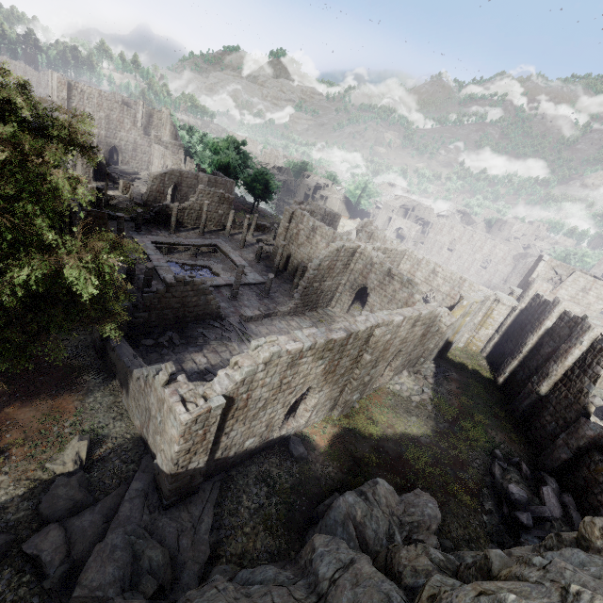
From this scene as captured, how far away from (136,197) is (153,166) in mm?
20550

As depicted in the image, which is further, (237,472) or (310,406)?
(310,406)

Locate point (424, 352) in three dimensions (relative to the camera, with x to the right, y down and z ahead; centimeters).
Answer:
(963, 402, 2362)

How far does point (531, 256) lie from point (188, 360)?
74.4 m

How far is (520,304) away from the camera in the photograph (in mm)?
27875

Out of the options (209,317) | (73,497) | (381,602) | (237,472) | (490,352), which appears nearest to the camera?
(381,602)

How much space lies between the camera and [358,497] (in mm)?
12047

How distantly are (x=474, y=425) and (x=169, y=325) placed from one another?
21103 mm

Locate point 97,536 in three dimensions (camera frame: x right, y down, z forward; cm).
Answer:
(-665, 767, 984)

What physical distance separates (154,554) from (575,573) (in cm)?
1058

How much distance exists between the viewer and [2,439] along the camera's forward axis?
11945 mm

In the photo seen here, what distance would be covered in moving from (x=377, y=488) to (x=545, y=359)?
59.9 feet

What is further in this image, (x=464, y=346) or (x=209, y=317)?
(x=464, y=346)

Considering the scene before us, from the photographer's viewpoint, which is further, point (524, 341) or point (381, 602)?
point (524, 341)

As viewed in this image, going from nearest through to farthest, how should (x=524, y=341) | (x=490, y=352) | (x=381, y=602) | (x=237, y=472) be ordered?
1. (x=381, y=602)
2. (x=237, y=472)
3. (x=524, y=341)
4. (x=490, y=352)

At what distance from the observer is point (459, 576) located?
7.73 m

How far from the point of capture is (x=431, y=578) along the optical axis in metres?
6.21

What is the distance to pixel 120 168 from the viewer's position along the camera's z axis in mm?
51406

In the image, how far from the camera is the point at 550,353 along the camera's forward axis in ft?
72.2

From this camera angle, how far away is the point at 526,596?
5066mm

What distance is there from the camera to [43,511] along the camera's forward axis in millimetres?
10055

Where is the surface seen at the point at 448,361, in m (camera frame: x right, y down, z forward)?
(13.26, 5.38, 27.11)

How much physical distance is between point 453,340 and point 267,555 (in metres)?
22.3
